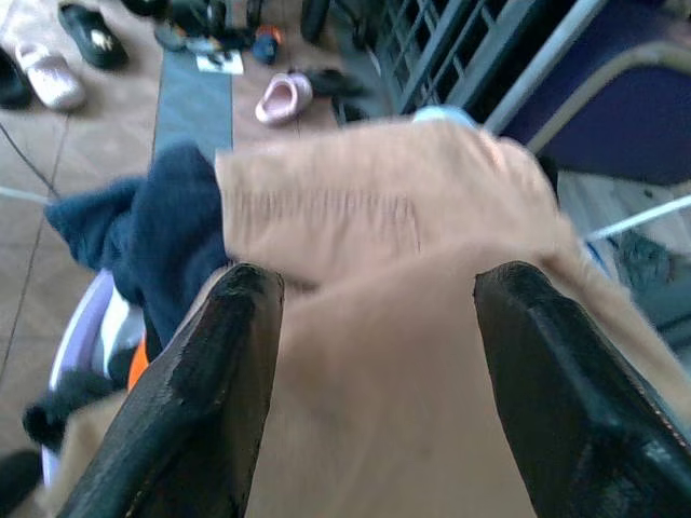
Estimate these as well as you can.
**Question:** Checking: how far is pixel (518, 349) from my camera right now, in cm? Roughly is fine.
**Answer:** Around 8 cm.

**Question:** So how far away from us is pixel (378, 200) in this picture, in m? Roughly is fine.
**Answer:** Roughly 0.19 m.

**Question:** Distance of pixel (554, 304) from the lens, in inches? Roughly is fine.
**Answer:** Around 3 in.

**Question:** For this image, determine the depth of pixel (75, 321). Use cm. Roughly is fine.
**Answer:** Pixel (75, 321) sits about 25 cm away.

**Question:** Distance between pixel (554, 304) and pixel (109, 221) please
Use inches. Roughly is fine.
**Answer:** Roughly 10 in.

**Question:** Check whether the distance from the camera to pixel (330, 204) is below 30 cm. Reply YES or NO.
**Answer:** YES

